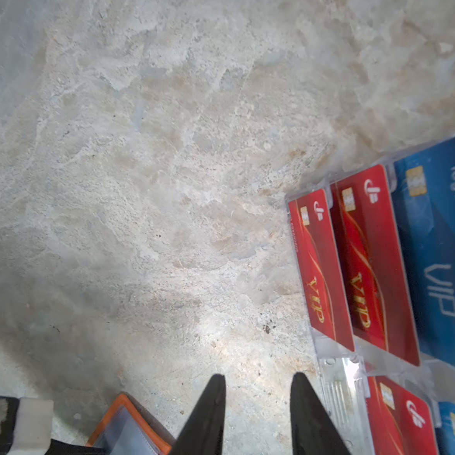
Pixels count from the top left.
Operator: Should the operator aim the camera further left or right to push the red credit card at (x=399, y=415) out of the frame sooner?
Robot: Left
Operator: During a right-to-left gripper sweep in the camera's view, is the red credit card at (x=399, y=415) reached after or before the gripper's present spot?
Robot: Before
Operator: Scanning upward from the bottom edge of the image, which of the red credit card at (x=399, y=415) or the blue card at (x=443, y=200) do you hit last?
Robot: The blue card
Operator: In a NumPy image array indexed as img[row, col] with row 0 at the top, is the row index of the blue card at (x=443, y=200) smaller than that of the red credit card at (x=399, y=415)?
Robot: Yes
